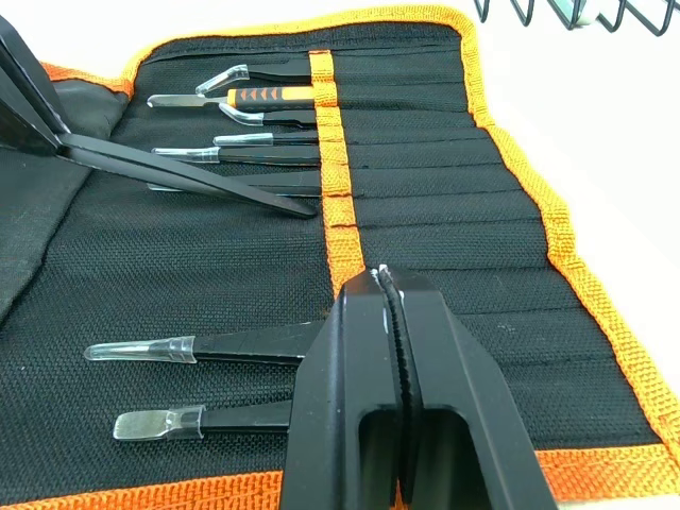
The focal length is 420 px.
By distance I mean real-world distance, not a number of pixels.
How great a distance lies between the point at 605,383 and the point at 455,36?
18.1 centimetres

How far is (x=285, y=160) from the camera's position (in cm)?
14.7

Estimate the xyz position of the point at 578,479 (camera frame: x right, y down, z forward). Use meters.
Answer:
(0.045, 0.042, 0.079)

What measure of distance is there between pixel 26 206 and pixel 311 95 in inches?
4.41

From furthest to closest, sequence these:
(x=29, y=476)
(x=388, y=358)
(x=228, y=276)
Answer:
(x=228, y=276) > (x=29, y=476) > (x=388, y=358)

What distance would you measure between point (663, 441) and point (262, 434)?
0.266 feet

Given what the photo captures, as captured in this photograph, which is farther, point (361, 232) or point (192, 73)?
point (192, 73)

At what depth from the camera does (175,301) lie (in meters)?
0.111

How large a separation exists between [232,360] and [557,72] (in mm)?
213

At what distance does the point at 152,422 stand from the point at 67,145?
84 mm

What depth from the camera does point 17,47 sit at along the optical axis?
11.3cm

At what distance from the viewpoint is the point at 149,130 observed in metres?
0.171

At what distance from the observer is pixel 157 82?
18.9 centimetres

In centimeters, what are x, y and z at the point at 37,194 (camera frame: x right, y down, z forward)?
(-9.7, -1.9, 13.3)

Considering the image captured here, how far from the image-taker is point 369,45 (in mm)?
202

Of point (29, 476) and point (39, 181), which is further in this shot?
point (39, 181)

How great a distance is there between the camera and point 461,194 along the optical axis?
0.442 feet

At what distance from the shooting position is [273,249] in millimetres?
122

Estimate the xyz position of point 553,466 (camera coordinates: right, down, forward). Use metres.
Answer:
(0.041, 0.041, 0.080)

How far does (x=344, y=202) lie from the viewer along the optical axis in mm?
132

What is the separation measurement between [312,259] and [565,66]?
19.0 cm

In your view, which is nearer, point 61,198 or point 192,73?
point 61,198

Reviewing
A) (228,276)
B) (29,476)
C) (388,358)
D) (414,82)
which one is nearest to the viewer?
(388,358)
